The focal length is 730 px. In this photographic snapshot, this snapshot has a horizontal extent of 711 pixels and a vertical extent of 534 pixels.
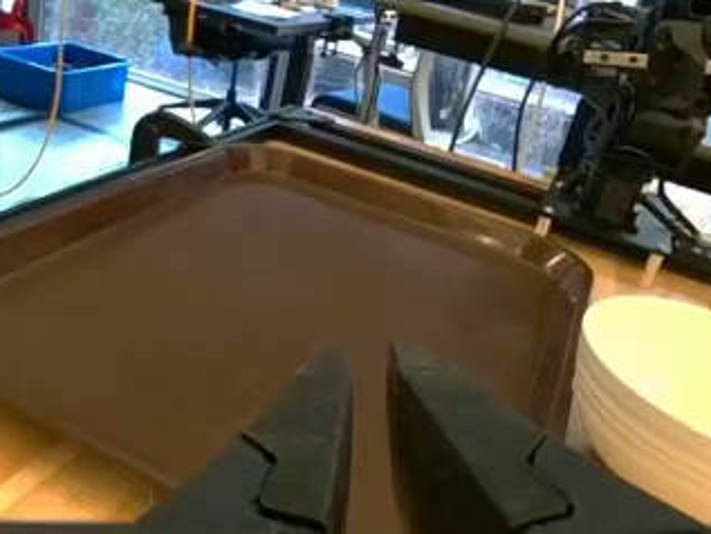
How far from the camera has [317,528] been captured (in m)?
0.059

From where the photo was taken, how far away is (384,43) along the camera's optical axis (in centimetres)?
120.0

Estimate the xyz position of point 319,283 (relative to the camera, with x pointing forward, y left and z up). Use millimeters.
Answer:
(532, 28, -12)

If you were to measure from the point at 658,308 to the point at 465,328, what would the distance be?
13.0 cm

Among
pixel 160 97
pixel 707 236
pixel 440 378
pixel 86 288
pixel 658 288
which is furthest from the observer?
pixel 160 97

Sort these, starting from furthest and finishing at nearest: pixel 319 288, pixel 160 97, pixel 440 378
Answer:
pixel 160 97, pixel 319 288, pixel 440 378

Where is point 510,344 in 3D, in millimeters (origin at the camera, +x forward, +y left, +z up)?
(519, -106, -54)

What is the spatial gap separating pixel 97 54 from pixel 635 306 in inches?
138.16

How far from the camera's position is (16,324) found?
39.5 cm

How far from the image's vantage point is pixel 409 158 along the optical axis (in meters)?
0.832

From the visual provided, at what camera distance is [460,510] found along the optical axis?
72 millimetres

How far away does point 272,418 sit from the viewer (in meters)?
0.079

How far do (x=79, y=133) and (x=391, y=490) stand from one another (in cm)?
298.6

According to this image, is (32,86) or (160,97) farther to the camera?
(160,97)

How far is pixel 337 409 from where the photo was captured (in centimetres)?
8.2

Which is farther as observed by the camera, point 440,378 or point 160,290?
point 160,290

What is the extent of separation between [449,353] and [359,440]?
5.09 inches

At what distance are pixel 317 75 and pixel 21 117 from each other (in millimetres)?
1312

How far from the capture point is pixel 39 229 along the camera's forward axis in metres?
0.462

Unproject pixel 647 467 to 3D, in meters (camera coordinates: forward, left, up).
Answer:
(0.351, -0.134, -0.093)

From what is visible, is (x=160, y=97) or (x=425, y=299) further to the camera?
(x=160, y=97)

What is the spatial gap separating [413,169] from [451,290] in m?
0.241

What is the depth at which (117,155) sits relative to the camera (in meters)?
2.867
